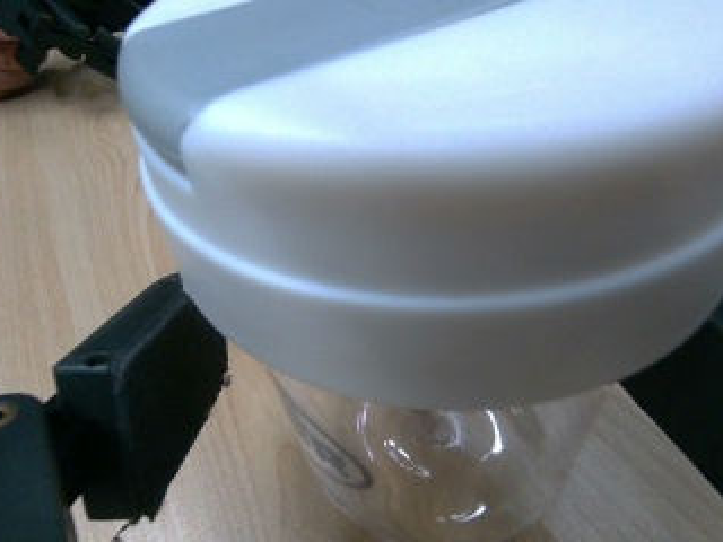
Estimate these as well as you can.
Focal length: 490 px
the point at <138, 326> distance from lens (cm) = 7.1
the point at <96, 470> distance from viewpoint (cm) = 6.6
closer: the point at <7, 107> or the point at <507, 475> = point at <507, 475>
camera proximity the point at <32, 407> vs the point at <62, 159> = point at <32, 407>
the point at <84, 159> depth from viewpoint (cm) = 27.1
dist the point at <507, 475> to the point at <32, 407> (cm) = 9.2
